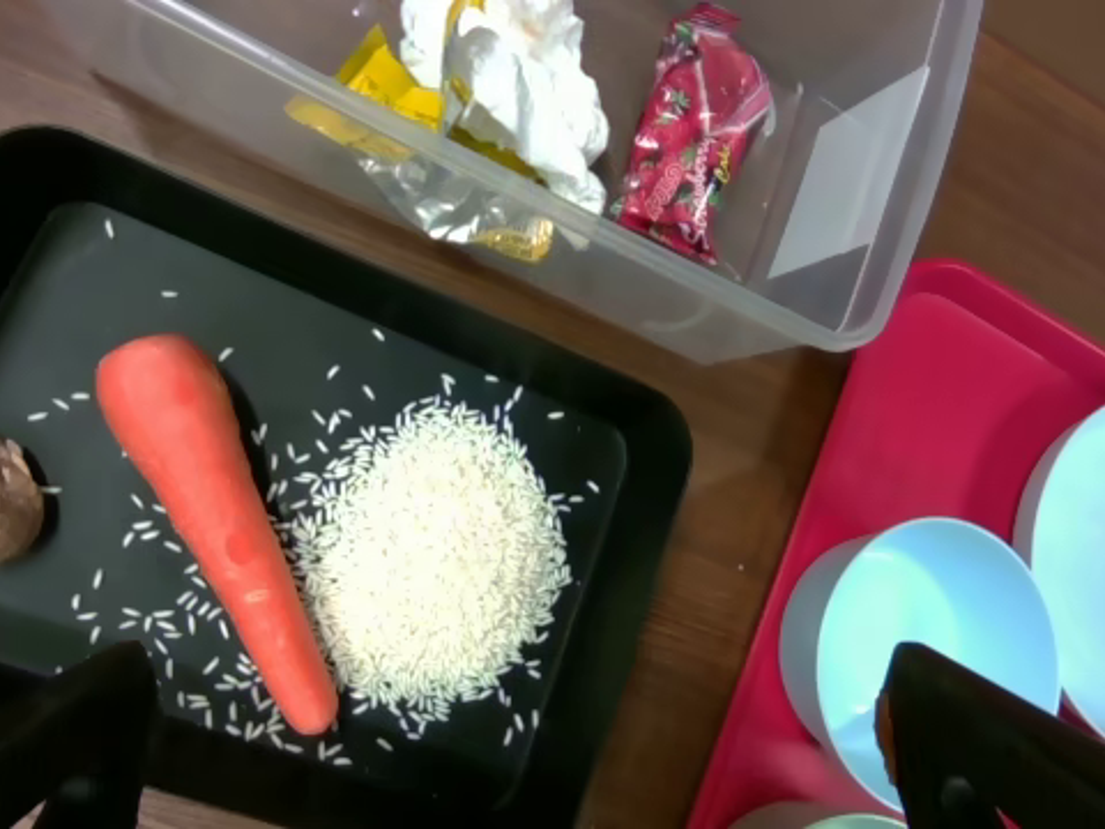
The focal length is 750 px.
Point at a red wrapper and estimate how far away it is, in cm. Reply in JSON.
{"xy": [705, 111], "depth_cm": 31.9}
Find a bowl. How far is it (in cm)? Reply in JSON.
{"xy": [926, 583], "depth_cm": 34.5}
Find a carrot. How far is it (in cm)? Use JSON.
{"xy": [159, 383], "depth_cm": 24.5}
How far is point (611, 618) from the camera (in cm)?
29.3
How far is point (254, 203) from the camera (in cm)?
29.7
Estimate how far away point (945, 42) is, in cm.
27.3
